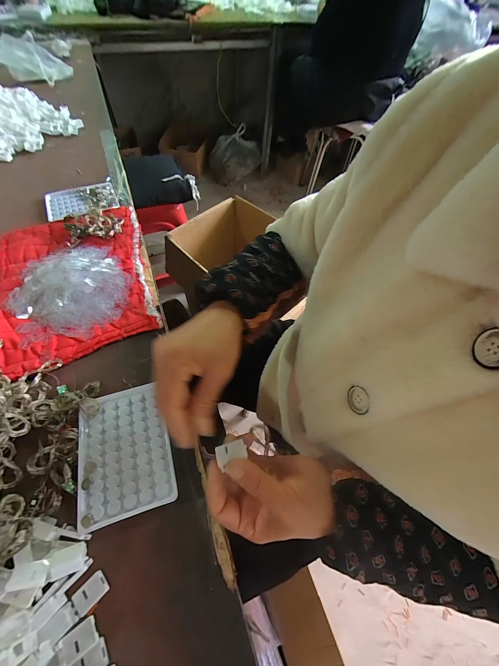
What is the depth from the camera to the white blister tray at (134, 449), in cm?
28.3
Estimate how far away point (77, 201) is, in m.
0.500
